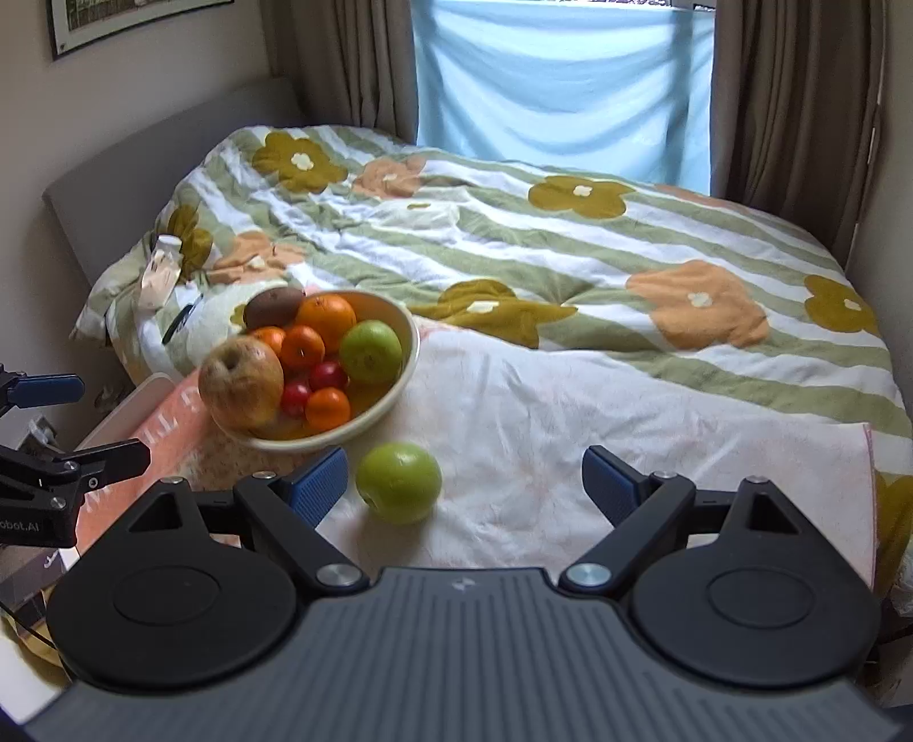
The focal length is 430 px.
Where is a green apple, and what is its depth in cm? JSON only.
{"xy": [398, 478], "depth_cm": 25.0}
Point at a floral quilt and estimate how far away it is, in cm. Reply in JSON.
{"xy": [708, 294], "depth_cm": 71.3}
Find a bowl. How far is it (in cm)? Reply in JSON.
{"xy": [369, 305], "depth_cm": 42.1}
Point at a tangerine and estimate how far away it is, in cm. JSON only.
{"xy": [328, 313], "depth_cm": 37.7}
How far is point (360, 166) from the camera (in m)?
1.30
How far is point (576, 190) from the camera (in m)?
1.04
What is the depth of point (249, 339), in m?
0.31
